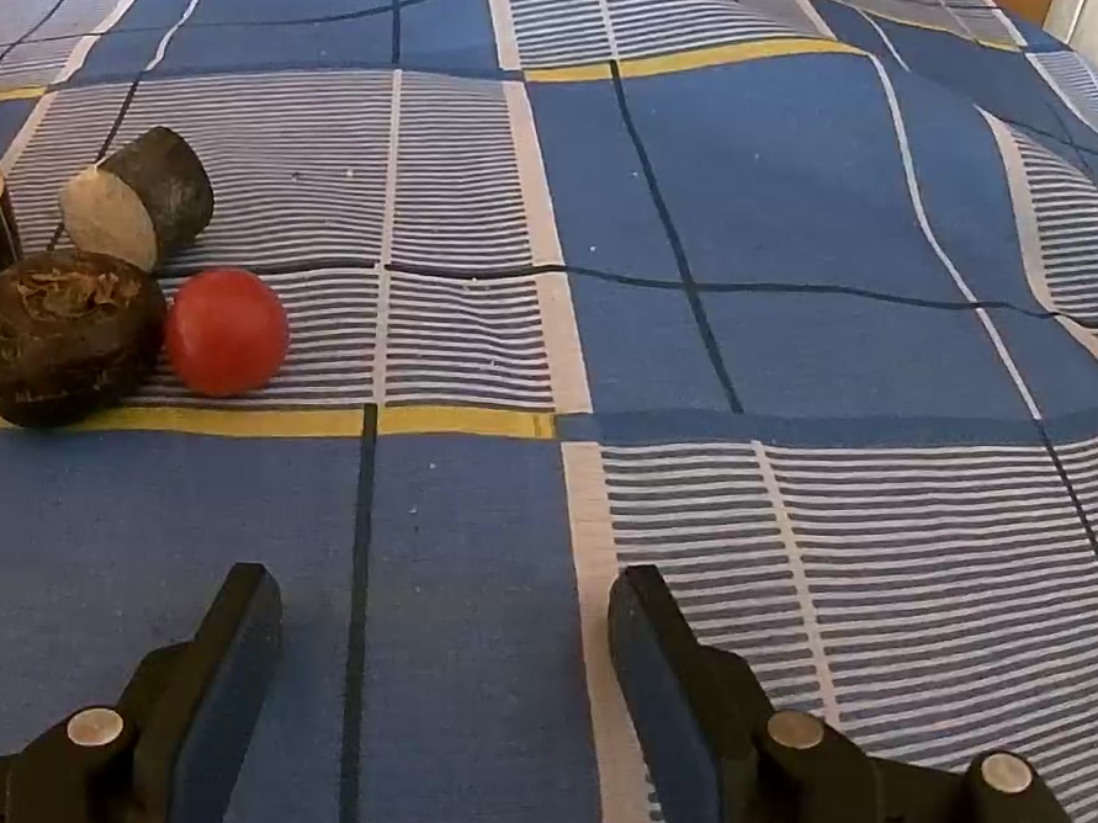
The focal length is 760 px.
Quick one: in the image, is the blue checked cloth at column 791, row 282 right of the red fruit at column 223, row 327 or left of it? right
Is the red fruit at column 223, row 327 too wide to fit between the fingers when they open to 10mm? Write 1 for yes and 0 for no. 1
